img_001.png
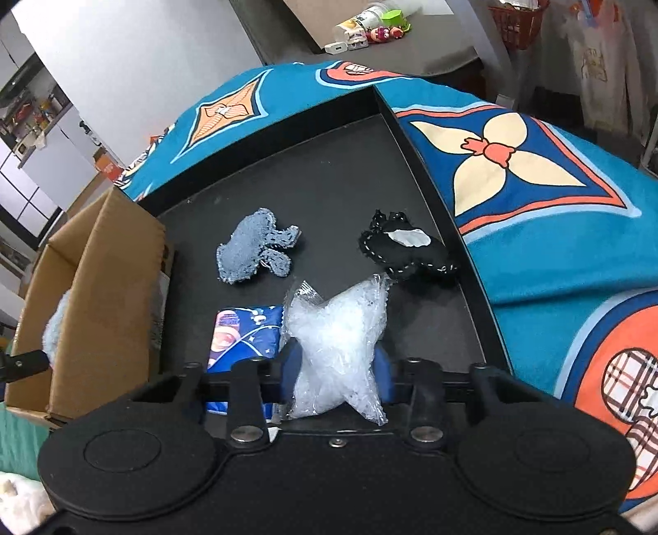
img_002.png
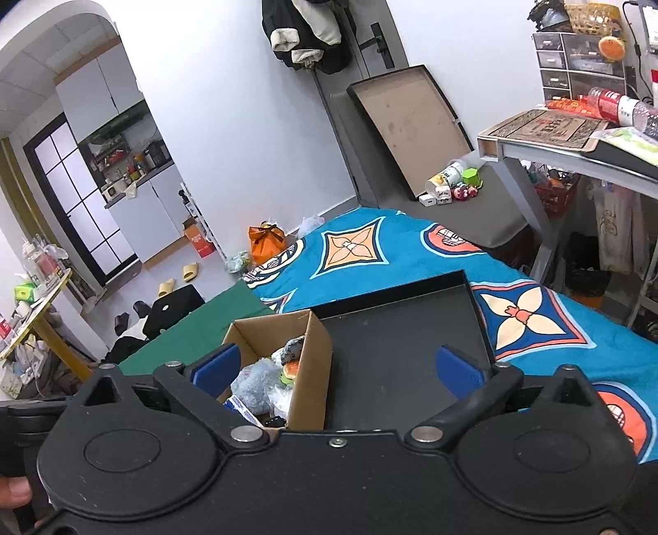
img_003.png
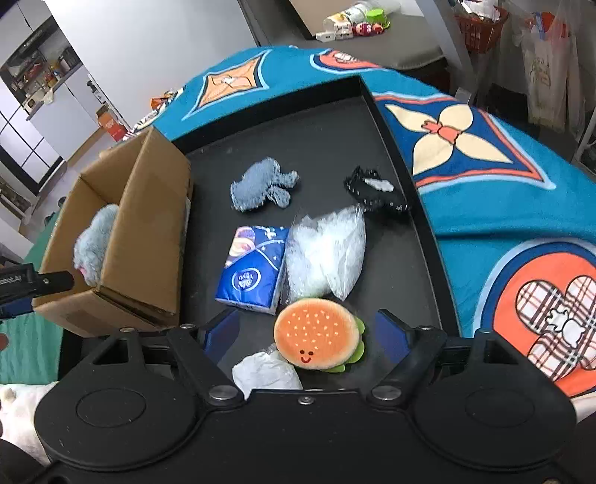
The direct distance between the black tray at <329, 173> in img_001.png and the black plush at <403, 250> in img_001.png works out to 4.8 inches.
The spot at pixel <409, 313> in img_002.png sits 19.3 inches from the camera.
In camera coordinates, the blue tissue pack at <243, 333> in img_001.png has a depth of 6.9 inches.
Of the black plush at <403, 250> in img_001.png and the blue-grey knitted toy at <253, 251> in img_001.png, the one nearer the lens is the black plush.
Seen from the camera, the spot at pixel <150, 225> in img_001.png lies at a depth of 9.3 inches.
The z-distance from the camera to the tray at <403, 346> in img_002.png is 17.6 inches.
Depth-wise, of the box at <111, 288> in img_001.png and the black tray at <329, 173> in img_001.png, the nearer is the box.
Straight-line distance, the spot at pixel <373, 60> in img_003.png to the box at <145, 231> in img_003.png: 18.2 inches.
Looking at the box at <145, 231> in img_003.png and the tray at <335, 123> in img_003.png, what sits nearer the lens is the box.
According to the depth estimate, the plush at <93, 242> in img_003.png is 8.9 inches from the camera.
